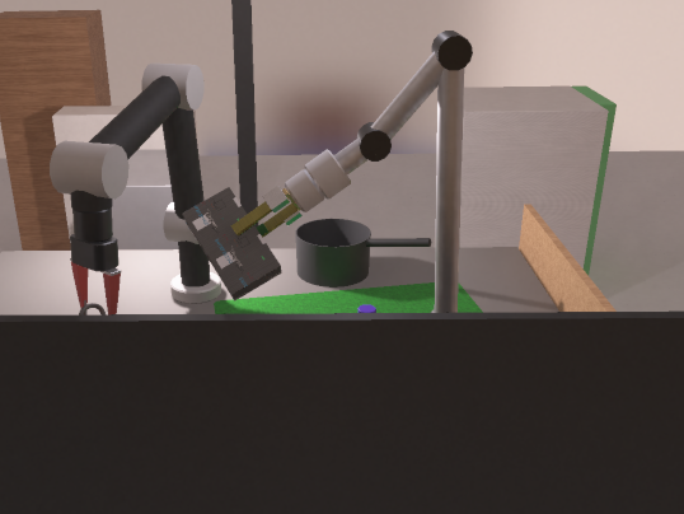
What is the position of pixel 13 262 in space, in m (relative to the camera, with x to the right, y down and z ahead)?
(-0.929, 0.016, 2.098)

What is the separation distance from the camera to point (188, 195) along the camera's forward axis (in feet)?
5.864

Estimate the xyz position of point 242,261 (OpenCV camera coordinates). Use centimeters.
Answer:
(-16.8, 0.7, 128.2)

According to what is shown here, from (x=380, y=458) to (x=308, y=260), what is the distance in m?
0.837

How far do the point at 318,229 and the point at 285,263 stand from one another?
13.2 cm

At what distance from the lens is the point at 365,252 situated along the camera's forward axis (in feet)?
6.565

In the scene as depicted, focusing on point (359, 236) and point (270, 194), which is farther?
point (359, 236)

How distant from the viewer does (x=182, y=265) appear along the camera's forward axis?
188.4 centimetres

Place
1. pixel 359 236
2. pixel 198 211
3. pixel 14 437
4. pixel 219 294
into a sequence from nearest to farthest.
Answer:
pixel 14 437
pixel 198 211
pixel 219 294
pixel 359 236

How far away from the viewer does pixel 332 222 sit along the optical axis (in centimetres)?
212.3

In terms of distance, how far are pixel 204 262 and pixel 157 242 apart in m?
0.933

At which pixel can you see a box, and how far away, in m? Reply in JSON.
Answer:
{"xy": [228, 248], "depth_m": 1.289}

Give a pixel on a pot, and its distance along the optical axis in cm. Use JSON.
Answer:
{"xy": [340, 260], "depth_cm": 195.9}

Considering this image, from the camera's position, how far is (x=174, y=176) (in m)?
1.765

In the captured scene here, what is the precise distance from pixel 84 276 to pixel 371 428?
65.8 centimetres

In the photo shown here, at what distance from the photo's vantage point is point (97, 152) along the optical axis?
4.366ft

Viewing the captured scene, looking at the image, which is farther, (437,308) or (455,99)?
(437,308)

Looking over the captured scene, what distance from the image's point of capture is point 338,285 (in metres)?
1.990

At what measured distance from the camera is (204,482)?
4.019 ft
